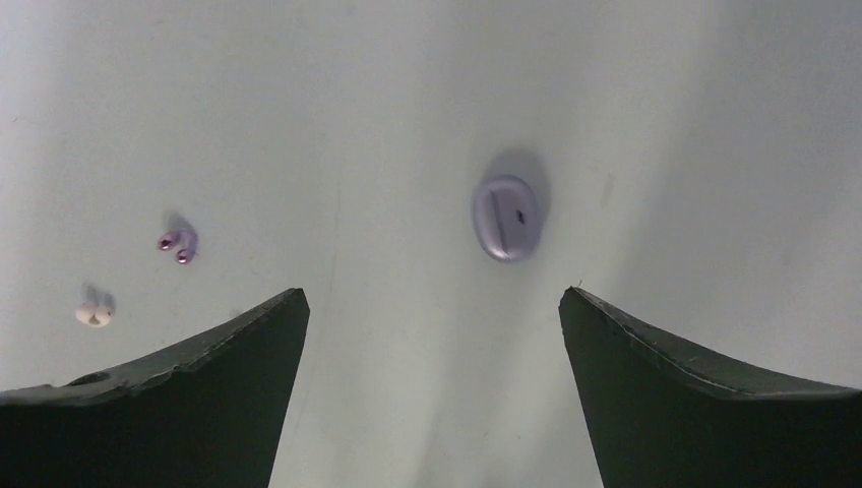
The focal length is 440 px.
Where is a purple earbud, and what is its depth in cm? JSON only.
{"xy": [182, 254], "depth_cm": 36.1}
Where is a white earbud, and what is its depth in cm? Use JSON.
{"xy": [95, 314], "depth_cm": 38.1}
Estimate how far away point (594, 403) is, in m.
0.12
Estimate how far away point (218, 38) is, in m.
0.35
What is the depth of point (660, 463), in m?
0.08
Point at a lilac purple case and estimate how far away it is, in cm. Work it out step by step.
Position in the image: (506, 218)
Opposite edges: (498, 177), (515, 260)
Size in the image = √((515 - 498)² + (260 - 177)²) = 85 px
Physical size ≈ 6.3 cm
Distance from the camera = focal length · physical size / size in the image = 440 · 6.3 / 85 = 32.6 cm
